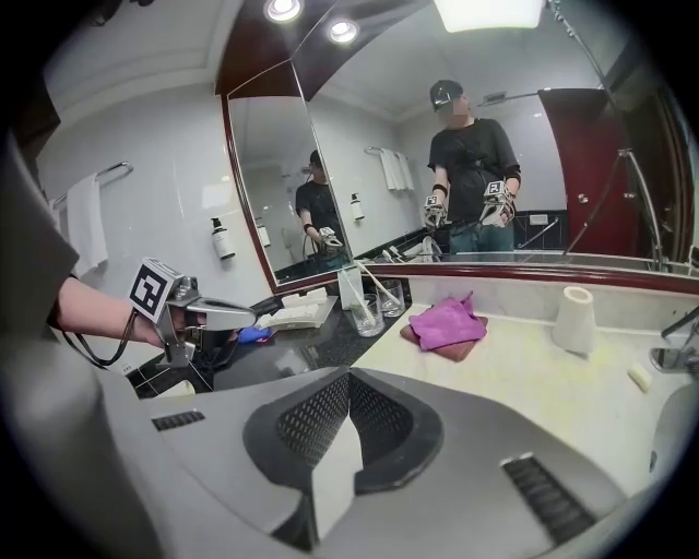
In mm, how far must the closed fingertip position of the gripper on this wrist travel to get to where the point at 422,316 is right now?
337

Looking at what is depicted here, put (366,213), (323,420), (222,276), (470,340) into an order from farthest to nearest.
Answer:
(366,213) > (222,276) > (470,340) > (323,420)

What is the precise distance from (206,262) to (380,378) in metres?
0.74

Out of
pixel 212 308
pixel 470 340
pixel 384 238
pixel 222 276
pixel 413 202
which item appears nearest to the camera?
pixel 212 308

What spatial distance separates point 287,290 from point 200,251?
1.303 feet

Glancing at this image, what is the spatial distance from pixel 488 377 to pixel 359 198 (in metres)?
1.15

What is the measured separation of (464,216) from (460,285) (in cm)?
65.2

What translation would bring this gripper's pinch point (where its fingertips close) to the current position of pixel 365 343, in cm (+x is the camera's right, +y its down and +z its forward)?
(4.3, 9.7, 30.0)

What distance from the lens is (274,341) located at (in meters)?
0.52

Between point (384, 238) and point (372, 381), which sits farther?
point (384, 238)

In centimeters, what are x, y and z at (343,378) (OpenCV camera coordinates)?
(-0.5, 5.7, 9.2)

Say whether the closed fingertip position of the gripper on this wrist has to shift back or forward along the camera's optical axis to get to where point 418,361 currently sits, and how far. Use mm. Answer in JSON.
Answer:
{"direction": "forward", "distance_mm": 195}

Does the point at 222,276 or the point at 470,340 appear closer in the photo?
the point at 470,340

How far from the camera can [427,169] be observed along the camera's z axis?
1.40 meters

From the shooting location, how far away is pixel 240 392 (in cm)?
5.7

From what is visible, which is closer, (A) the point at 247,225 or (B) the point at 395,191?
(A) the point at 247,225

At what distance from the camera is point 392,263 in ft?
1.69

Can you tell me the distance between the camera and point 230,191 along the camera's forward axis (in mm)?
553

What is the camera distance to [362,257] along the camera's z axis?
1100 mm

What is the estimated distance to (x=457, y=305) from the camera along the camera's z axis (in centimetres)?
36.7

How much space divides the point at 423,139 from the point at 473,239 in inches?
51.35

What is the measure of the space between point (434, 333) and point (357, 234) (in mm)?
869

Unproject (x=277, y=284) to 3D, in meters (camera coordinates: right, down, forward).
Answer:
(-0.331, -0.001, 0.708)

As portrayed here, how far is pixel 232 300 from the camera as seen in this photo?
1.978ft

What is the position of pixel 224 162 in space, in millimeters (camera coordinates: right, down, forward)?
(-548, -531, 509)

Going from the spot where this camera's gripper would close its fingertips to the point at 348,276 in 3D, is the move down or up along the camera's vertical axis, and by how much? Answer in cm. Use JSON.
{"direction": "up", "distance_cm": 8.1}

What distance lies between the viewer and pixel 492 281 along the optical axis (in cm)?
30.8
